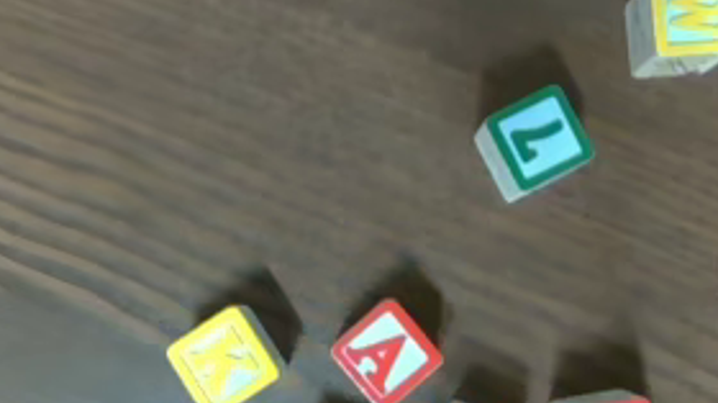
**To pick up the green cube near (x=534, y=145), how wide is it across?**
3.5 centimeters

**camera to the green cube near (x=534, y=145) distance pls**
29.4 centimeters

